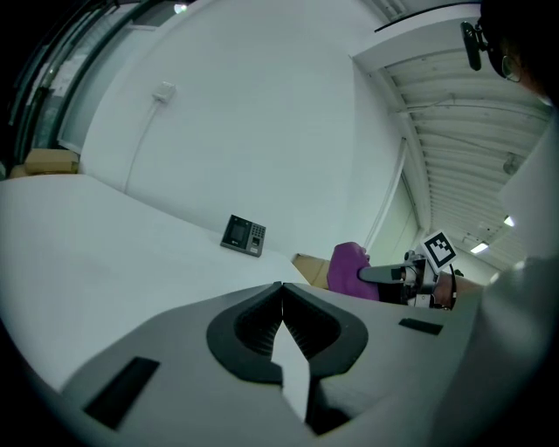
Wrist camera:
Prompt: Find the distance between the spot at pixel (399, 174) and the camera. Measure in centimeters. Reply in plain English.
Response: Roughly 123.8 cm.

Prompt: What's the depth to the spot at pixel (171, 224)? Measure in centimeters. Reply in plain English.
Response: 41.5 cm from the camera.

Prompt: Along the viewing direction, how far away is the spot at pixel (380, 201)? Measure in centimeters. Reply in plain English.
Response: Estimated at 124.4 cm.

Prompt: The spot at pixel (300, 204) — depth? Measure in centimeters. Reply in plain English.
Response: The depth is 82.8 cm.

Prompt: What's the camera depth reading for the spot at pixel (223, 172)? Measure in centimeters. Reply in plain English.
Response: 59.3 cm from the camera.

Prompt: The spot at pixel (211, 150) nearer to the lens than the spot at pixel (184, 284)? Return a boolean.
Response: false

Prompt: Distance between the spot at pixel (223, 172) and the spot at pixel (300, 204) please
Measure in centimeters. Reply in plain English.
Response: My estimate is 49.1 cm.

